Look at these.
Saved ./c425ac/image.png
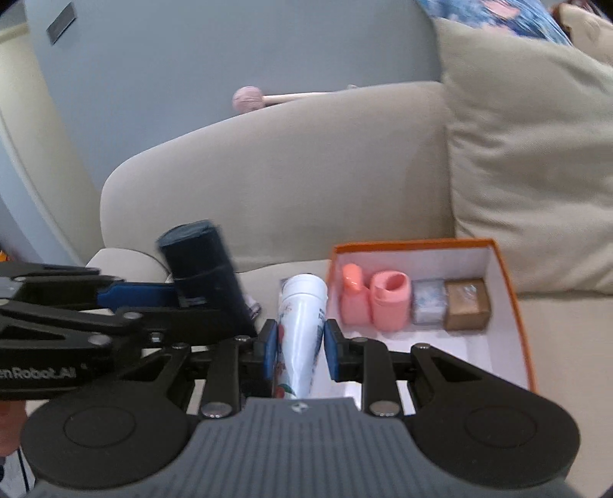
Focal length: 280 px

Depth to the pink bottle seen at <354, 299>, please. 0.369 m
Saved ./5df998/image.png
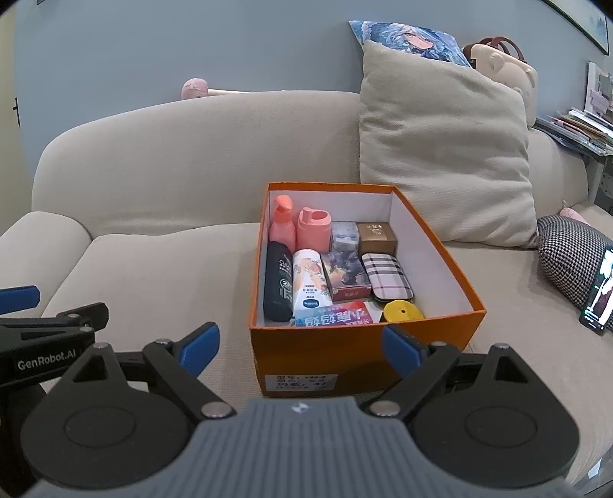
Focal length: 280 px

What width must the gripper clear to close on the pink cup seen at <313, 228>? 0.053 m
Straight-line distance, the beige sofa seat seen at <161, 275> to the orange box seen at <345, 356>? 0.339 m
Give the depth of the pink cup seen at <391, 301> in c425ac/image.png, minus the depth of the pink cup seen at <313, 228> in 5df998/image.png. -0.072 m
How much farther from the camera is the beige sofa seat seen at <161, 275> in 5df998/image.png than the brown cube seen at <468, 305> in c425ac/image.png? 0.106 m
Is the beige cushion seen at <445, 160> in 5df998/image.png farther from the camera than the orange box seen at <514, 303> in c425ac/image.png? Yes
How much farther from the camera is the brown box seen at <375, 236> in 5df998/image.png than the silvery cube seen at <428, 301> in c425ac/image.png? 0.085 m
